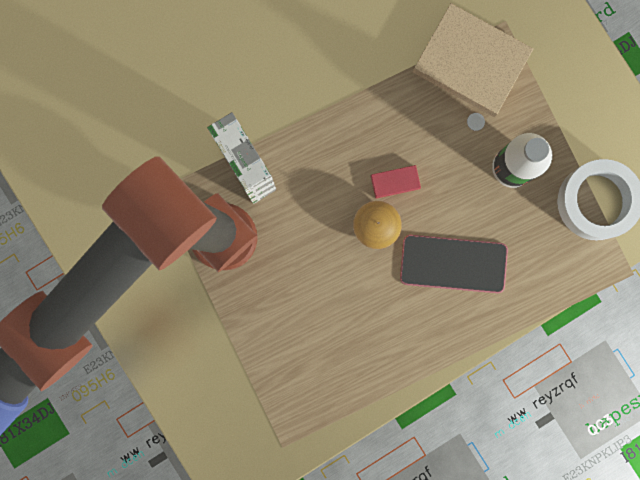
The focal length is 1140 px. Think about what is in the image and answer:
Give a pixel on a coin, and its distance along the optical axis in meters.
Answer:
(475, 121), 1.621 meters

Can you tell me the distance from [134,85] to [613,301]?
1.17 m

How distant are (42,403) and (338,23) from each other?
43.83 inches

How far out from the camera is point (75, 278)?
3.590ft

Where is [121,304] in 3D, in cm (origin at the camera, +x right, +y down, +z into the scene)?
(-28.0, 9.1, 160.9)

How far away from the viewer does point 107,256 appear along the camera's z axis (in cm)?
105.7

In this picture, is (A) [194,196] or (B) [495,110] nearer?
(A) [194,196]

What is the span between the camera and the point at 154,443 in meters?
2.32

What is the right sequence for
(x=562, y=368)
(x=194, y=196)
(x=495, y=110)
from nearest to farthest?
(x=194, y=196) → (x=495, y=110) → (x=562, y=368)

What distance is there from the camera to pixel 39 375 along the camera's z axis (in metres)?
1.16

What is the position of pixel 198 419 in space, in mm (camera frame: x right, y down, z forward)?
(-170, 251, 1599)

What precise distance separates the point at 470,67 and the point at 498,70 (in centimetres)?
3.9

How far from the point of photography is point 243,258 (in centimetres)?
157.6

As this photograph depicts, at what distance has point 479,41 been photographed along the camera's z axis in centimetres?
159.8

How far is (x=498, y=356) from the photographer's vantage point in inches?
91.77

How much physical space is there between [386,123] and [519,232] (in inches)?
9.58

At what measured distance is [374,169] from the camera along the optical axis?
161.8 centimetres

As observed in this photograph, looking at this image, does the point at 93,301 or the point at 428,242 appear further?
the point at 428,242

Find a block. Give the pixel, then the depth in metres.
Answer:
[395, 181], 1.599 metres
